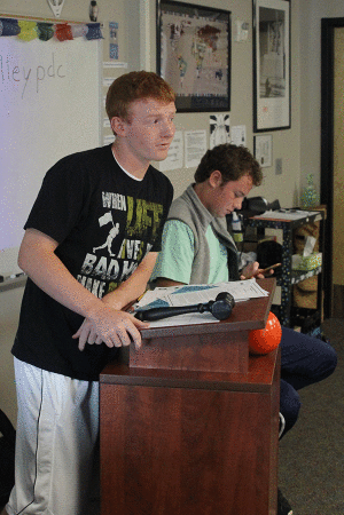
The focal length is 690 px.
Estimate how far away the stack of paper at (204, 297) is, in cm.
175.5
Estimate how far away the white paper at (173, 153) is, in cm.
368.4
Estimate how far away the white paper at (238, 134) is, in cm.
423.8
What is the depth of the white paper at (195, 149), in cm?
383.8
